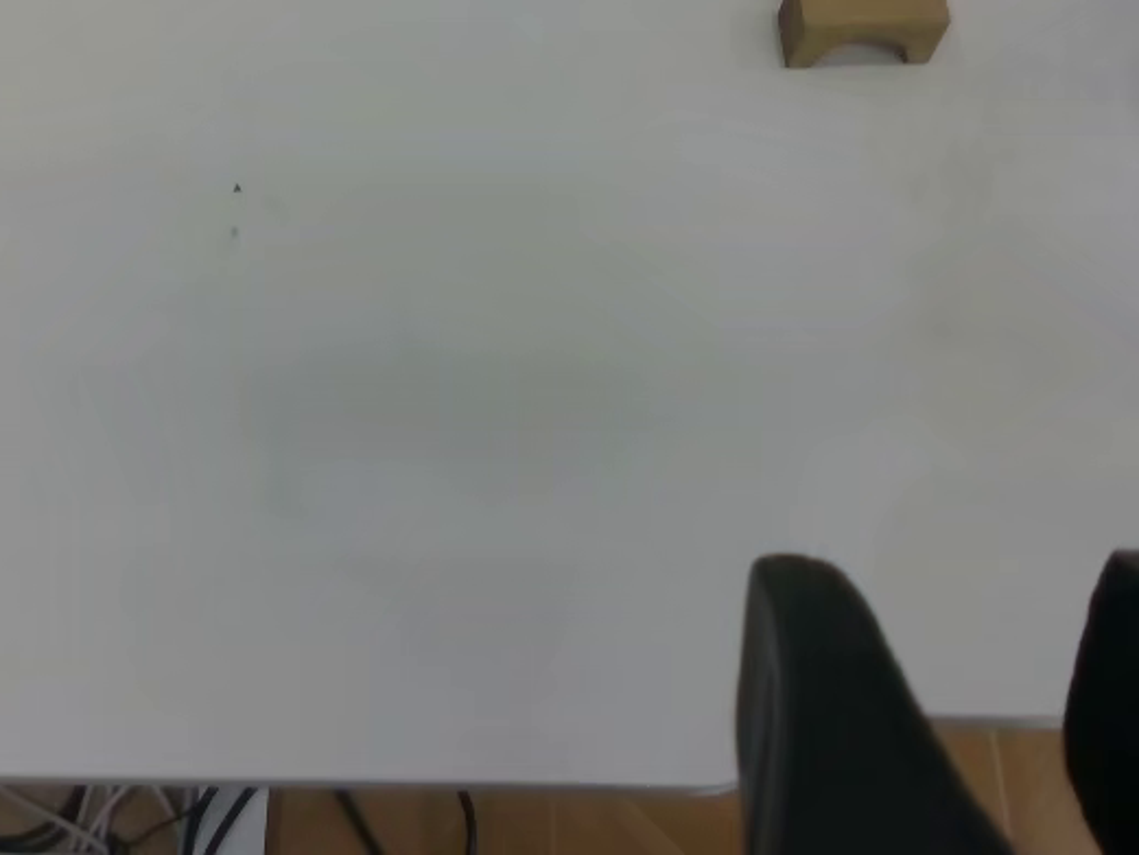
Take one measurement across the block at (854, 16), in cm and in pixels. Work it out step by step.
Real size ≈ 6.6 cm
Endpoints: (779, 19), (947, 13)
Size in the image = √((947 - 779)² + (19 - 13)²) = 168 px
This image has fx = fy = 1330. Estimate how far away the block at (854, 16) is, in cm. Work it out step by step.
Depth = focal length · real size / size in the image = 1330 · 6.6 / 168 = 52.2 cm
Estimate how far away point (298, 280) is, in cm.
53.0
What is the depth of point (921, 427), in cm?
50.1
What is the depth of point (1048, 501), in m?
0.488
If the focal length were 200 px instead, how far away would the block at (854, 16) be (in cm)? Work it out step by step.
Depth = focal length · real size / size in the image = 200 · 6.6 / 168 = 7.9 cm
